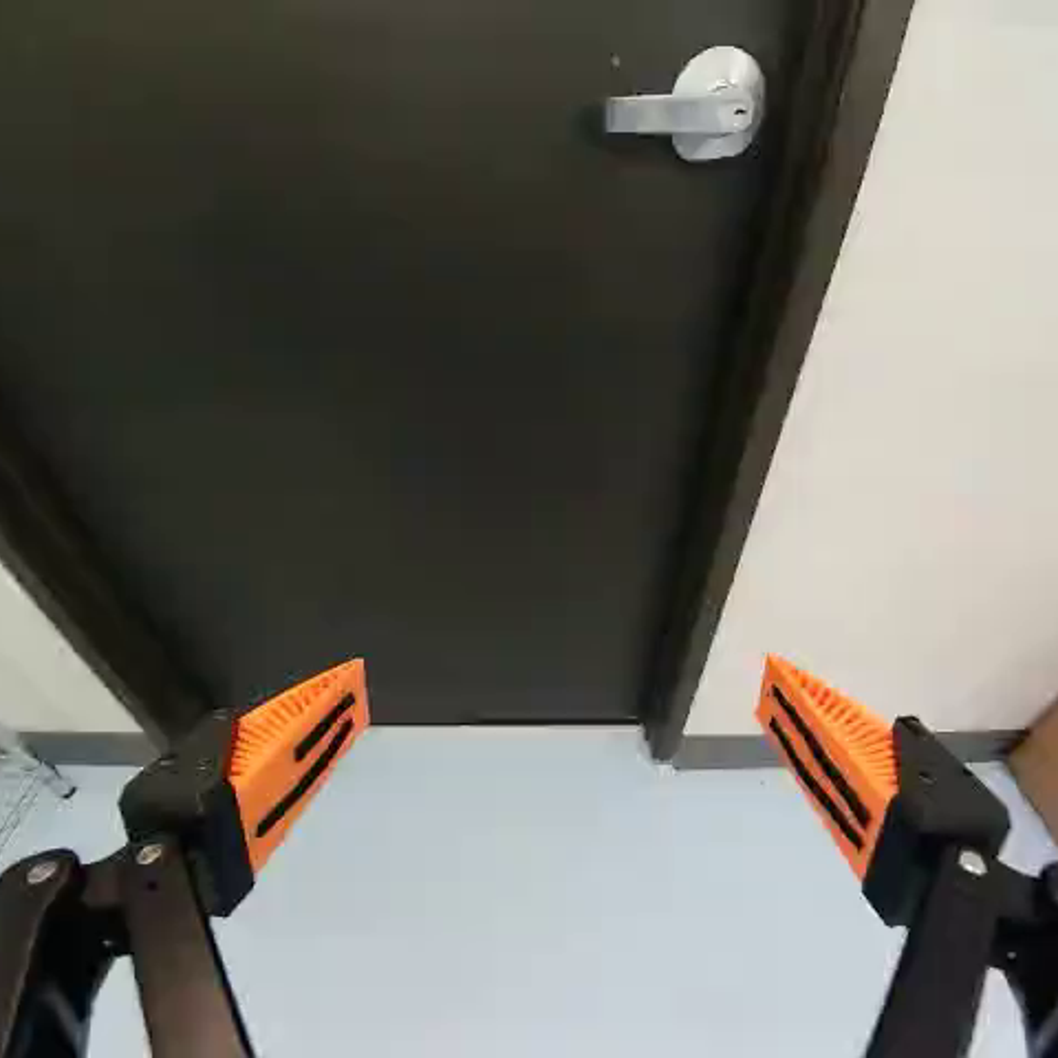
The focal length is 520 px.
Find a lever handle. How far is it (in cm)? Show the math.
Location: (691, 106)
Edges: (605, 104), (763, 104)
Span in the image = 763 - 605 = 158 px
Actual span: about 13.7 cm
Distance = focal length * actual span / span in the image = 520 * 13.7 / 158 = 45.1 cm
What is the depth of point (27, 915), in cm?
9.1
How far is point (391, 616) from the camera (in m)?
0.914
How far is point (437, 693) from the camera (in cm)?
105.5
